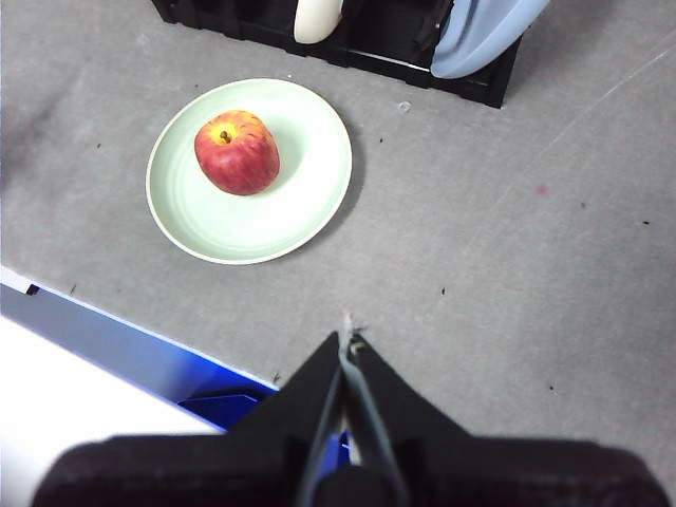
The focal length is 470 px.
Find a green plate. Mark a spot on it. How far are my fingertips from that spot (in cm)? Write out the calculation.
Where the fingertips would meet: at (345, 343), depth ≈ 13.4 cm
Green plate: at (222, 227), depth ≈ 45.7 cm
Forward = object depth - fingertip depth = 45.7 - 13.4 = 32.3 cm
Right of the fingertips ≈ -11.9 cm
Down from the fingertips ≈ -4.9 cm
Straight-line distance = √(forward² + right² + down²) = √(32.3² + (-11.9)² + (-4.9)²) = 34.8 cm
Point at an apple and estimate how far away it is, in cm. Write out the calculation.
Position in the image: (236, 148)
Opposite edges: (218, 115), (257, 193)
Apparent size = √((257 - 218)² + (193 - 115)²) = 87 px
Physical size ≈ 7.5 cm
Distance from the camera = focal length × physical size / apparent size = 470 × 7.5 / 87 = 40.5 cm
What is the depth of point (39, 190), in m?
0.499
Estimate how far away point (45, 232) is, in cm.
48.0
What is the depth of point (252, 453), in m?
0.055
